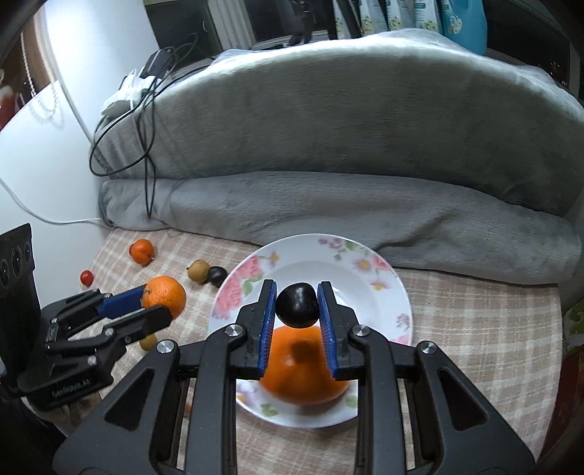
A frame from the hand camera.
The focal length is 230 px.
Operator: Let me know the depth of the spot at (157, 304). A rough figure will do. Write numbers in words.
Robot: Five inches.
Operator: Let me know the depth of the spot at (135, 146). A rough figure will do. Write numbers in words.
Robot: Eleven inches.
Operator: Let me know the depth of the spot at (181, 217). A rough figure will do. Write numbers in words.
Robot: Twelve inches.
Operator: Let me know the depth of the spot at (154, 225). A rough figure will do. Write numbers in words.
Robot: Fourteen inches.
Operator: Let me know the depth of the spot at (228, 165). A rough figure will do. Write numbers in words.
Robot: Eleven inches.
